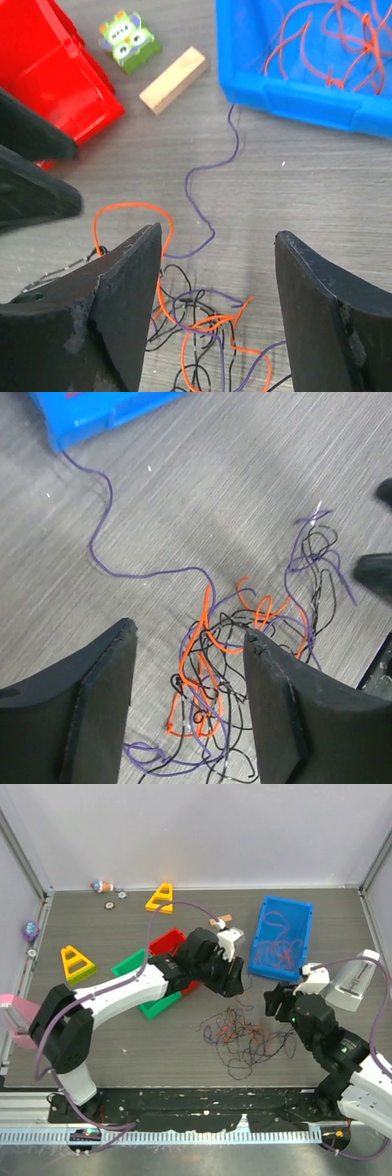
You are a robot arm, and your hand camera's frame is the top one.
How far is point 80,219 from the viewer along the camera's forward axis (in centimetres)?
36.2

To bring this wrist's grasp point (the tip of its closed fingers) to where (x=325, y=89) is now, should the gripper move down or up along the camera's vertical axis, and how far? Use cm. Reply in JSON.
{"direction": "up", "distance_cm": 9.7}

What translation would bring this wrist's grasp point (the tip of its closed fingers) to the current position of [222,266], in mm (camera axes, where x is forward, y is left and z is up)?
(148, -14, -42)

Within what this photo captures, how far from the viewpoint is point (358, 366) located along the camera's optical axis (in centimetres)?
5.9

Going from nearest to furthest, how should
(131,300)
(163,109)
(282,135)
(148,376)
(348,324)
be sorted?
(348,324) < (131,300) < (148,376) < (282,135) < (163,109)

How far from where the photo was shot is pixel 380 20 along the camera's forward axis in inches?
12.17

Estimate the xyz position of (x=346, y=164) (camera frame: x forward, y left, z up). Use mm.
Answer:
(288, -127, 26)

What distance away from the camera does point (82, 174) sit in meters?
0.377

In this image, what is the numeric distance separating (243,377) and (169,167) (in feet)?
0.636

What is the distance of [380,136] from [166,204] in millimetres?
192

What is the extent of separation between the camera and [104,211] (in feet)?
1.162

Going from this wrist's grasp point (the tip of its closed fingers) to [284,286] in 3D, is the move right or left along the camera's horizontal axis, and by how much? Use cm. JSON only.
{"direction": "right", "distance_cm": 2.3}

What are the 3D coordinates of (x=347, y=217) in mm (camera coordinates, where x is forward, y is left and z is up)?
(275, -122, -17)

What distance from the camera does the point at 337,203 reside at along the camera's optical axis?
0.280 m

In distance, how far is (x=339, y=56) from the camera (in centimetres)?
31.3

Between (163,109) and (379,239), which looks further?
(163,109)

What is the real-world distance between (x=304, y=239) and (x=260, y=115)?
0.406 feet

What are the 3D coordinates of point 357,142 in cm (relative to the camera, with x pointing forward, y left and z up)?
(29.0, -13.7, 4.6)

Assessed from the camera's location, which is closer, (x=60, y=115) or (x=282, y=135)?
(x=282, y=135)

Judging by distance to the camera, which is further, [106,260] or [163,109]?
[163,109]

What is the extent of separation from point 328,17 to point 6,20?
0.342 meters

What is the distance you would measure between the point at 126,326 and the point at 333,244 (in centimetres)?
21.5

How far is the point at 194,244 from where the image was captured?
12.29 inches

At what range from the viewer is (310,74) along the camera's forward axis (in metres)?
0.319

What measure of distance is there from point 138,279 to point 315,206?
8.27 inches

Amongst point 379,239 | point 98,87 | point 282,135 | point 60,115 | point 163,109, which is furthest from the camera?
point 60,115

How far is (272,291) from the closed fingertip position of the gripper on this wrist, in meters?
0.151
